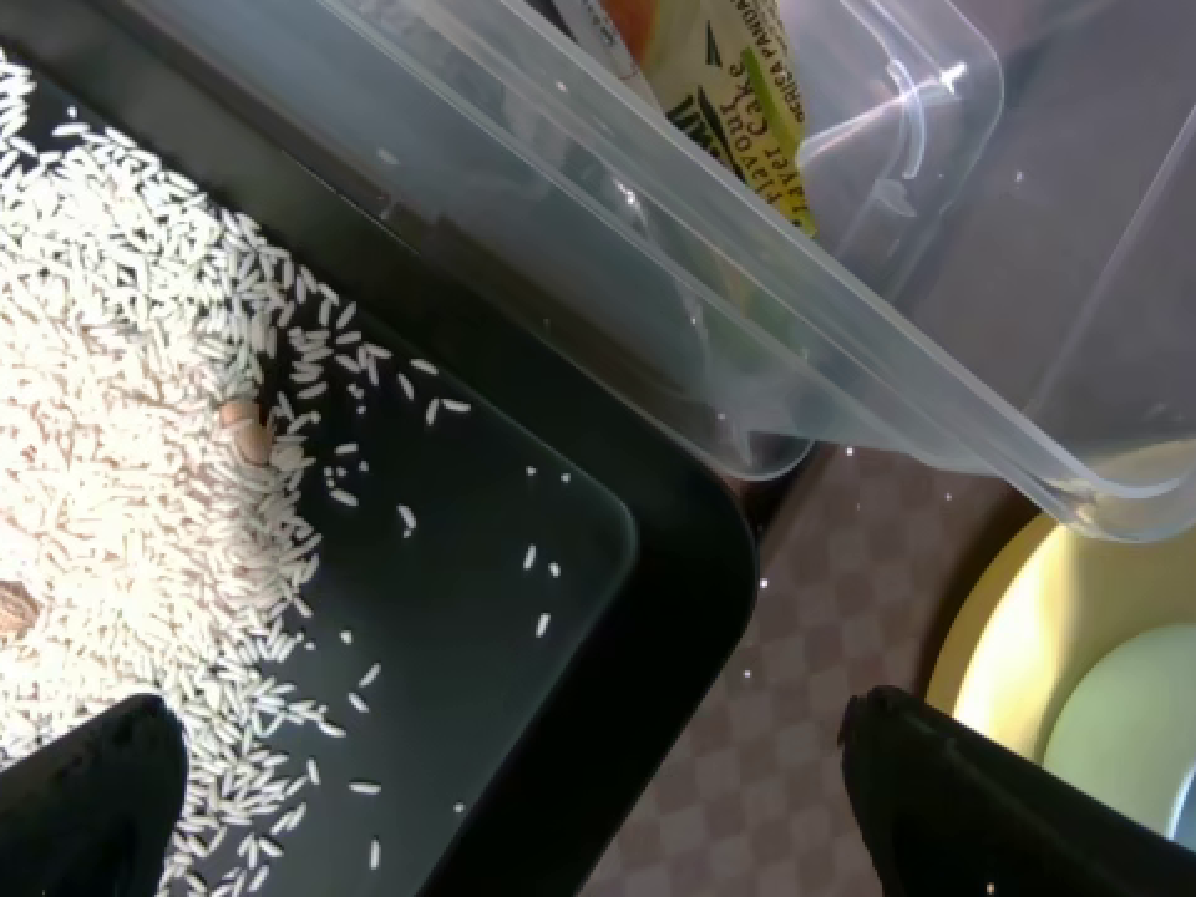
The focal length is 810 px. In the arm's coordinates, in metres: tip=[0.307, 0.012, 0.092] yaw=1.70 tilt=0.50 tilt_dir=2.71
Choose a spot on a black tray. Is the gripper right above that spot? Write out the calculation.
Black tray: at (554, 574)
Going straight down, the gripper lands at: (381, 575)
Offset right in the picture ~ 0.043 m
Offset up in the picture ~ -0.002 m
Picture right, in the arm's axes = (cos(yaw), sin(yaw)) = (cos(1.70), sin(1.70)) = (-0.129, 0.992)
Picture up, in the arm's axes = (-sin(yaw), cos(yaw)) = (-0.992, -0.129)
Move = offset right * picture right + offset up * picture up = 0.043 * (-0.129, 0.992) + (-0.002) * (-0.992, -0.129) = (-0.004, 0.043) m
Target = tip + move = (0.307, 0.012) + (-0.004, 0.043) = (0.303, 0.055) m
Length of the move = sqrt((-0.004)**2 + 0.043**2) = 0.043 m
Lined up (within 0.02 m)? 0.043 >= 0.02, so no
